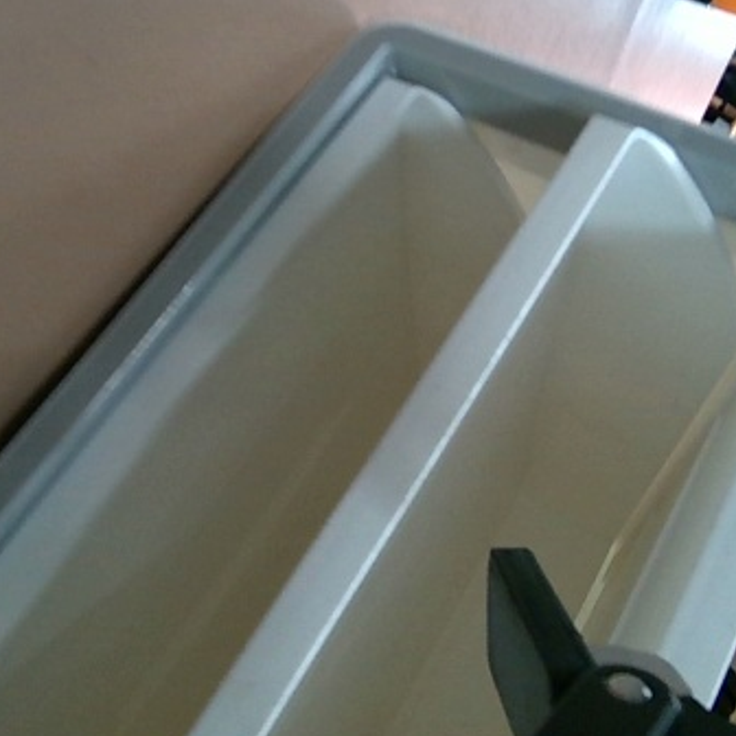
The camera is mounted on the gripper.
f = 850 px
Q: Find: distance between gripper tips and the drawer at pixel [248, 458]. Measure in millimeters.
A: 70 millimeters
